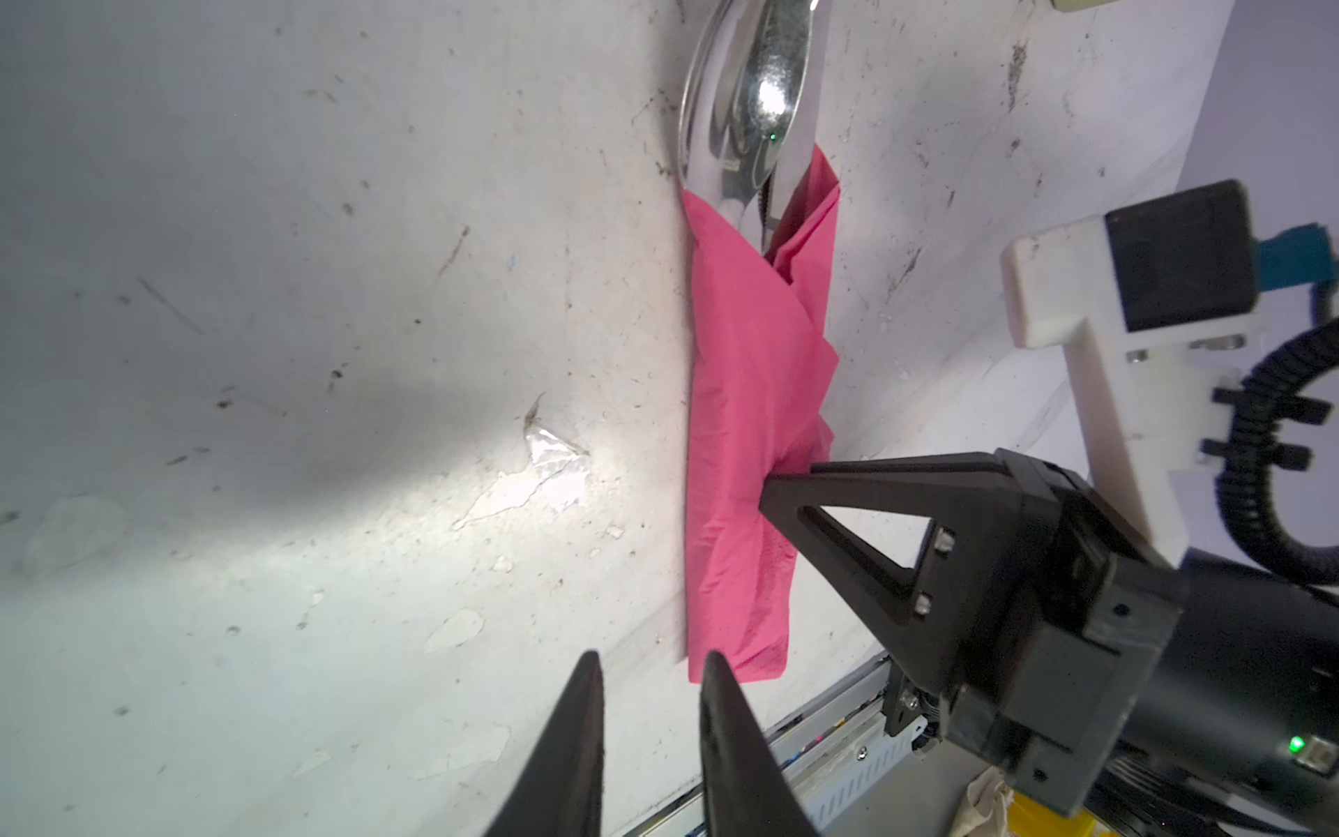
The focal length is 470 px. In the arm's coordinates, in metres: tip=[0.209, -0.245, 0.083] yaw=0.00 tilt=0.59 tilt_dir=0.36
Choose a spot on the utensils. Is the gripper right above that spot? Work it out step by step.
Utensils: pixel (753, 109)
Where the gripper would land: (535, 532)
Offset right in the picture: about 0.068 m
Offset up in the picture: about 0.118 m
Picture right, in the arm's axes = (cos(yaw), sin(yaw)) = (cos(0.00), sin(0.00)) = (1.000, 0.000)
Picture up, in the arm's axes = (-sin(yaw), cos(yaw)) = (0.000, 1.000)
Move = offset right * picture right + offset up * picture up = 0.068 * (1.000, 0.000) + 0.118 * (0.000, 1.000) = (0.068, 0.118) m
Target = tip + move = (0.209, -0.245) + (0.068, 0.118) = (0.277, -0.127) m
Length of the move = sqrt(0.068^2 + 0.118^2) = 0.136 m
Lined up (within 0.02 m)? 0.136 >= 0.02, so no
